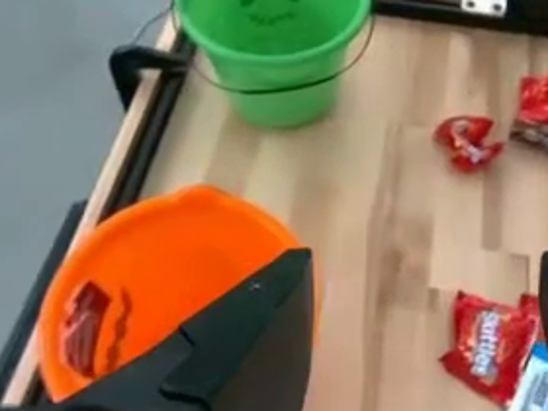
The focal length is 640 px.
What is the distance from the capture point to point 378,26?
0.70m

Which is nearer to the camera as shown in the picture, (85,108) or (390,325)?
(390,325)

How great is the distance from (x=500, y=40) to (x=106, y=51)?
1431 millimetres

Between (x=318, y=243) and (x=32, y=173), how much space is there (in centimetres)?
128.9

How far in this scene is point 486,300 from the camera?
530 mm

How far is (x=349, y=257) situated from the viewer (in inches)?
22.21

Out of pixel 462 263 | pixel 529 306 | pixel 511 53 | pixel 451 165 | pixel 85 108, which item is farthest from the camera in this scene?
pixel 85 108

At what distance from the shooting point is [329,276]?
0.56m

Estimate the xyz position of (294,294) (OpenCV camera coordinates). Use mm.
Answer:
(3, 12, 89)

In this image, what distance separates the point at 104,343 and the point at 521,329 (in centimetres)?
32.1

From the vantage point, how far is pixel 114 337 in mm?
487

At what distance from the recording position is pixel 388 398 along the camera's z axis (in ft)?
1.64

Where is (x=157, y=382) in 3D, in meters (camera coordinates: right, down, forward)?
(-0.011, 0.017, 0.066)

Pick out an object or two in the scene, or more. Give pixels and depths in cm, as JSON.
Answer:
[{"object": "orange pail", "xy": [163, 269], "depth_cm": 49.4}]

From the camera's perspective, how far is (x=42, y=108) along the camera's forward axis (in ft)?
5.88

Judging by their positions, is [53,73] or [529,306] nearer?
[529,306]

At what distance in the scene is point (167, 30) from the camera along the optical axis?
0.72m

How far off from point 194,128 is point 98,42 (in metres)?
1.39
